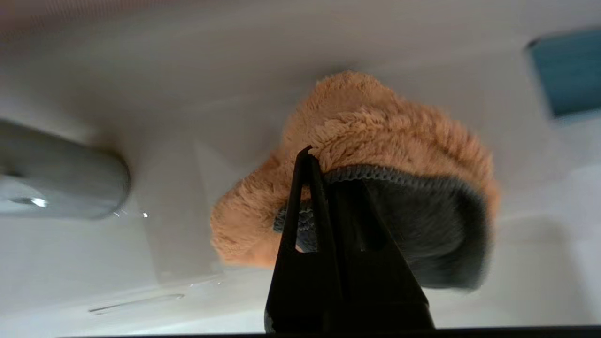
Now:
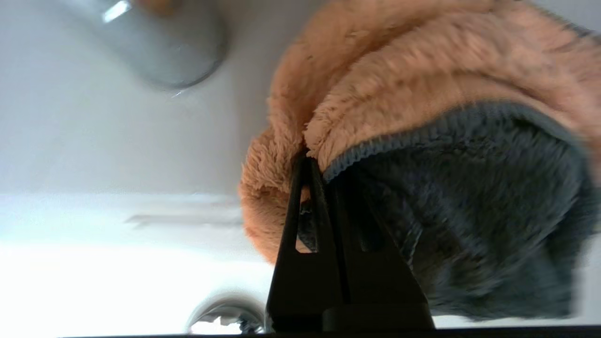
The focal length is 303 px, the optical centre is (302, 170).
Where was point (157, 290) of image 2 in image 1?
out of view
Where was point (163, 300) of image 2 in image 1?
out of view
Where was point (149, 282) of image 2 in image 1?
out of view
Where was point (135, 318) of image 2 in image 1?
out of view
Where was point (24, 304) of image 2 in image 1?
out of view
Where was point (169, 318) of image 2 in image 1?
out of view
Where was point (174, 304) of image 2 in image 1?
out of view
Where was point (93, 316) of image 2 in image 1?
out of view
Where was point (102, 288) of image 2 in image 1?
out of view
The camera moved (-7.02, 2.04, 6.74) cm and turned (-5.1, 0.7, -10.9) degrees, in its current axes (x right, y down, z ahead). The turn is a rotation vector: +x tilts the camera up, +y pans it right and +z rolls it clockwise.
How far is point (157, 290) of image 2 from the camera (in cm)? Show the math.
Match in image 1: out of view, so can't triangulate
Depth ≈ 24.9 cm
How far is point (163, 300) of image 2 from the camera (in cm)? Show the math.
Match in image 1: out of view, so can't triangulate
Depth ≈ 24.9 cm
